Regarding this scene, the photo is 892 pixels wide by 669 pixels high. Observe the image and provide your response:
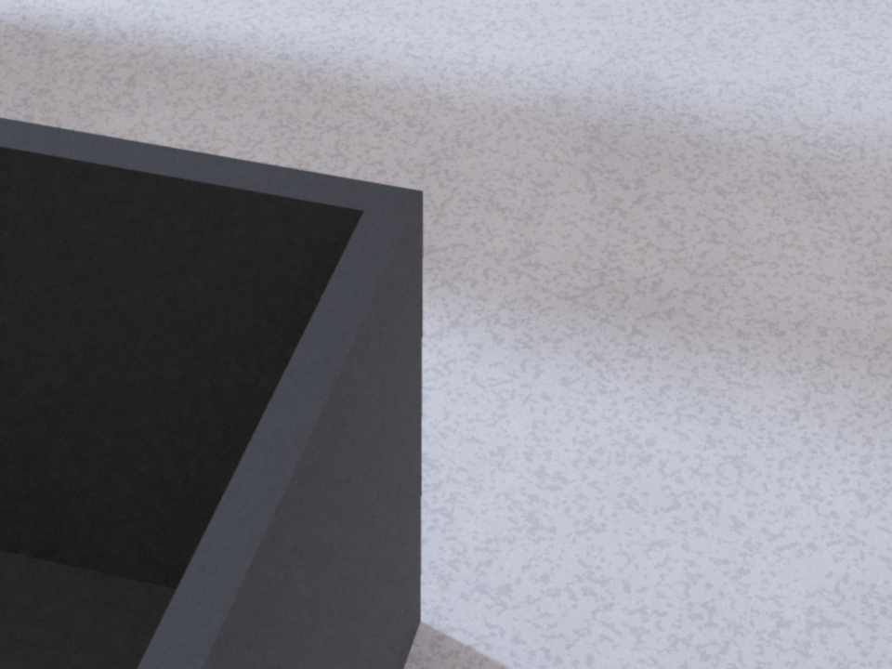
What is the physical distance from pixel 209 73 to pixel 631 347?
0.17 m

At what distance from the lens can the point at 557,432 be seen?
0.46 metres

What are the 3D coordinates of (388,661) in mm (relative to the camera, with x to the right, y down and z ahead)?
(-12, 68, 383)

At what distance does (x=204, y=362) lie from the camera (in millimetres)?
364

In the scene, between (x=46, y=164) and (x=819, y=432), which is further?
(x=819, y=432)

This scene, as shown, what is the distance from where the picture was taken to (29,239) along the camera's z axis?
0.35 meters

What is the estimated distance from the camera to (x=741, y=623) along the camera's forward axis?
413 mm

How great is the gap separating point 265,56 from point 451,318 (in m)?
0.14

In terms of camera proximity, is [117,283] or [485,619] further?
[485,619]

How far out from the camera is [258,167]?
0.34 metres

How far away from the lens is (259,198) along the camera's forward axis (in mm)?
332

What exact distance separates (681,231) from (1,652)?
0.733 ft

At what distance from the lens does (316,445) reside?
0.29 metres

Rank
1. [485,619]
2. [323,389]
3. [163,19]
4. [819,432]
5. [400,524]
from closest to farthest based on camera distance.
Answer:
[323,389], [400,524], [485,619], [819,432], [163,19]

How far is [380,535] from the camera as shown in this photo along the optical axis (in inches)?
13.84

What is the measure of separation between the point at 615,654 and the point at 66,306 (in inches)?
5.58

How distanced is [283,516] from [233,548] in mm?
13

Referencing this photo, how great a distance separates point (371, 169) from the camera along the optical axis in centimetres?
53.8

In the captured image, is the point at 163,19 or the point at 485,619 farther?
the point at 163,19

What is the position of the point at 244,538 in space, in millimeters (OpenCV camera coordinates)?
(-29, 30, 269)

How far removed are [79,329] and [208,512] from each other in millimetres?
52

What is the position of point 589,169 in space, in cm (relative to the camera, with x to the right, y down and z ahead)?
(4.2, -4.8, 53.9)

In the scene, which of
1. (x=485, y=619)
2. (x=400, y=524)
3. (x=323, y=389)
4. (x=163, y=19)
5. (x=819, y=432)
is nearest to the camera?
(x=323, y=389)
